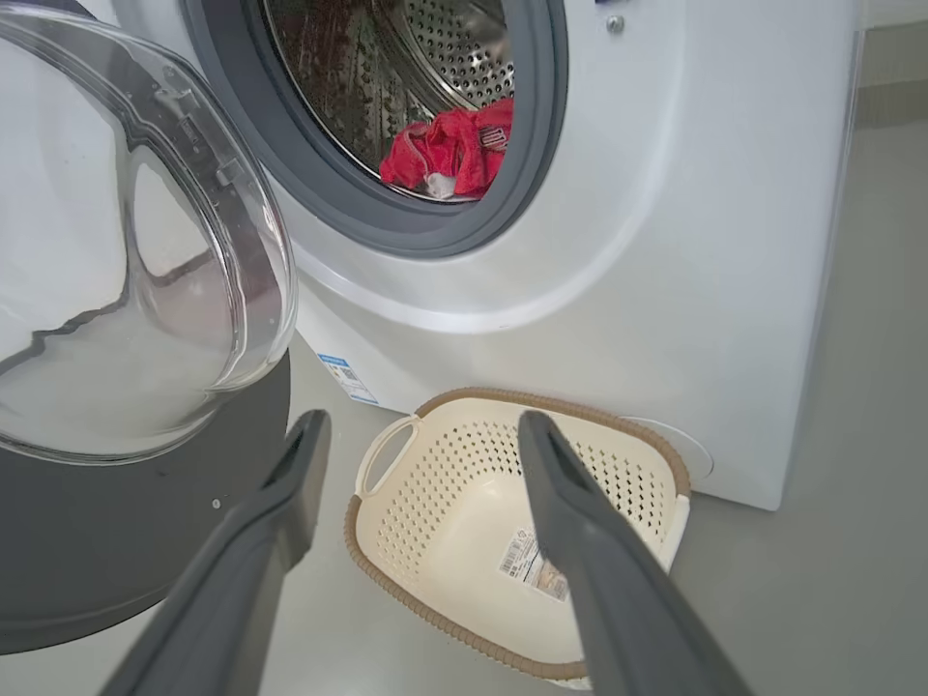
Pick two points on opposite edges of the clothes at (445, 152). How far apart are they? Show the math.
True span ~ 9.1 cm
Edges: (444, 199), (447, 111)
Span in pixels = sqrt((447 - 444)**2 + (199 - 111)**2) = 88 px
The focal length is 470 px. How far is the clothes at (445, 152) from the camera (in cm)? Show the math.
Depth = focal length * true span / span in pixels = 470 * 9.1 / 88 = 48.6 cm
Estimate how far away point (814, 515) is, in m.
0.46
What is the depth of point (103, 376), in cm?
25.9
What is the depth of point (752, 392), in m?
0.36
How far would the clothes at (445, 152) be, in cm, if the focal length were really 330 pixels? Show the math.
Depth = focal length * true span / span in pixels = 330 * 9.1 / 88 = 34.1 cm
